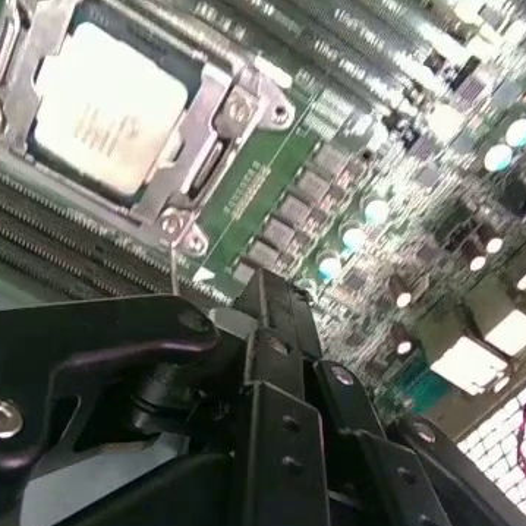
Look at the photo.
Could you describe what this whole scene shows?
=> A black mechanical gripper reaches over a green computer circuit board. A shiny, square metal-topped processor sits in a metal-framed socket at the upper left, with long dark slots beside it. Many small components fill the right side of the board, and a patch of white grid is visible at the lower right.
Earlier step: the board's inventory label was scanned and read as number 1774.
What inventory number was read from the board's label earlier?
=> Number 1774.
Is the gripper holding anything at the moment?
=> I can't see anything clearly held in the gripper, which is in front of the circuit board.
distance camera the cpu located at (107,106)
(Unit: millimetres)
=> 187 mm
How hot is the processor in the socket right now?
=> I can't tell its temperature from a photo.
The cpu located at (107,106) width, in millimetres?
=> 44 mm
